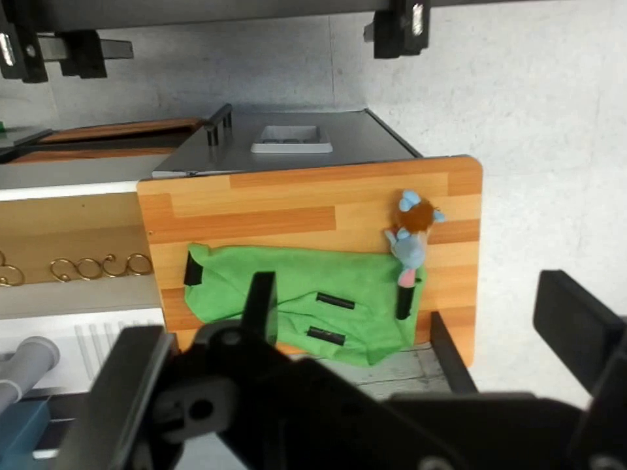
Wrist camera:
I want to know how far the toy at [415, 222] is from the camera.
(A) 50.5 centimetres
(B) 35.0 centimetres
A
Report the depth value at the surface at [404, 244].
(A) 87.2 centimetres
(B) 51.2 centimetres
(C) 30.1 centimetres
B
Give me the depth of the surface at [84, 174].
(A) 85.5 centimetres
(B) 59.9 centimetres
B
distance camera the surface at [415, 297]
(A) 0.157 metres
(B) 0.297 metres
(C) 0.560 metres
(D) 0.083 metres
C
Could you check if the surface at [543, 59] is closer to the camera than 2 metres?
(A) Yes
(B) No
A
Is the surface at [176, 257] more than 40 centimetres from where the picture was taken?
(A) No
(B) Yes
B
